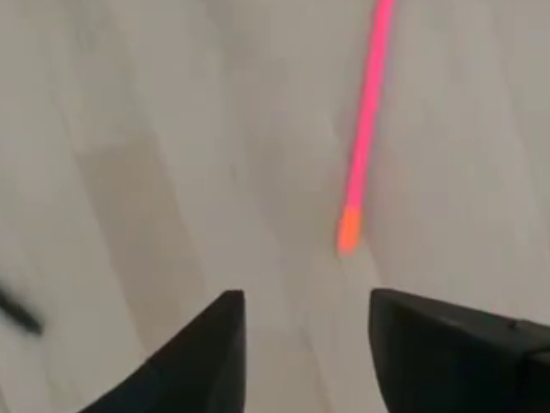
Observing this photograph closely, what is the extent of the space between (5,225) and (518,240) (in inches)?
11.43

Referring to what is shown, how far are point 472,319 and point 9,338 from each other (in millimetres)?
306

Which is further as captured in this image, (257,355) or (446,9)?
(257,355)

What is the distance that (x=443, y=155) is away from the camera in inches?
11.53

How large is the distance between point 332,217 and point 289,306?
2.22 inches

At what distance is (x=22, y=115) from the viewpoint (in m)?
0.30

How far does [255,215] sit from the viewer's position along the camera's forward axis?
0.30 meters

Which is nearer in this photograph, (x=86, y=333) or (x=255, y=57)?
(x=255, y=57)

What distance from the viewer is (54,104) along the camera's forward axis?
0.30 metres

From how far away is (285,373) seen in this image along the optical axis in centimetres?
31.0

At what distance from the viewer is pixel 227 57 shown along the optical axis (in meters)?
0.29

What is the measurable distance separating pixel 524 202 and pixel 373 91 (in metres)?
0.10

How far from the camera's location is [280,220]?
30.1 cm

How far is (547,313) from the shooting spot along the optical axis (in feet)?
0.98

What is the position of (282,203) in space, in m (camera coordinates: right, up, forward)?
(0.004, 0.001, 0.300)

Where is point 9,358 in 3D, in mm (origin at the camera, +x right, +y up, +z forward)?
(-161, -92, 317)

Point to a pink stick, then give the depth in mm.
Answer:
[369, 83], 288 mm
